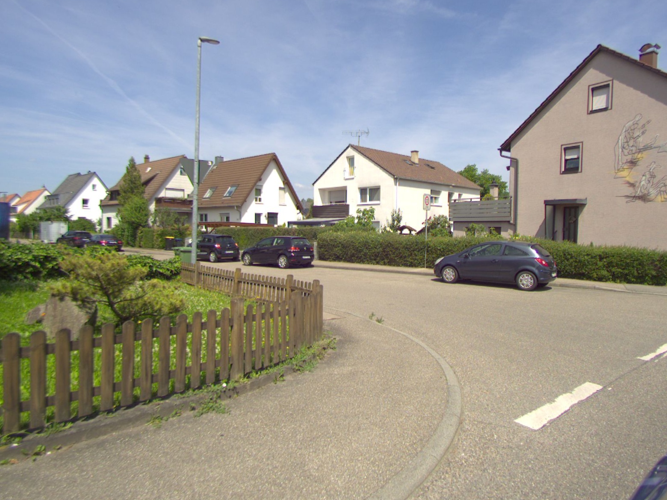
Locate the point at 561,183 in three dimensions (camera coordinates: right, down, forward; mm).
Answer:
(10777, -3007, 19934)

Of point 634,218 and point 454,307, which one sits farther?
point 634,218

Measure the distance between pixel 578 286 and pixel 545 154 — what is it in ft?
30.0

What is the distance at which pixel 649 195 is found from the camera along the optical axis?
17.0 m

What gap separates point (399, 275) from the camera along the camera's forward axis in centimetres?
1655

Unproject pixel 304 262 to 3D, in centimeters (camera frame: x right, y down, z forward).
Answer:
(-139, 59, 2051)

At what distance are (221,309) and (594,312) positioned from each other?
25.1ft

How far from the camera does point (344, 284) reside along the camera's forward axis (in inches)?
529

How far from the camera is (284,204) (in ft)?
143

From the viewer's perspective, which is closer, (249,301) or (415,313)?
(249,301)

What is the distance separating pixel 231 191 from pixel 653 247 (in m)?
37.1

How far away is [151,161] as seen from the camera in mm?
50642

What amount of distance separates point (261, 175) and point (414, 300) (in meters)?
33.2

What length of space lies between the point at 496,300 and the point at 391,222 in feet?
69.2

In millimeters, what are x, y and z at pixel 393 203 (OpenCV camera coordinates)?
(4444, -3298, 31300)

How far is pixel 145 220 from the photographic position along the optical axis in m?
36.9

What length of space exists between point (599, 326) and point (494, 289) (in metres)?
5.08

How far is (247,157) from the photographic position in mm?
44504

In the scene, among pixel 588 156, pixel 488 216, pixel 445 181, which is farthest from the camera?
pixel 445 181

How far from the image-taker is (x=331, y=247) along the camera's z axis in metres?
22.1

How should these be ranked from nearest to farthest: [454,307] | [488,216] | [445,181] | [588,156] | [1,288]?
[1,288] < [454,307] < [588,156] < [488,216] < [445,181]

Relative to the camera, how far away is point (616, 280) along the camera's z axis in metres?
14.5
